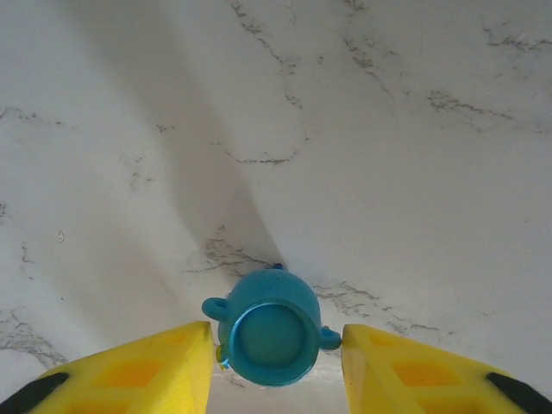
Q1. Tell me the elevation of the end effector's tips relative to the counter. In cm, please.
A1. Roughly 3.4 centimeters.

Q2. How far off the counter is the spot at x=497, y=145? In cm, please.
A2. Roughly 0.0 centimeters.

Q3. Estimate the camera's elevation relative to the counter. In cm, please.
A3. Roughly 12.3 centimeters.

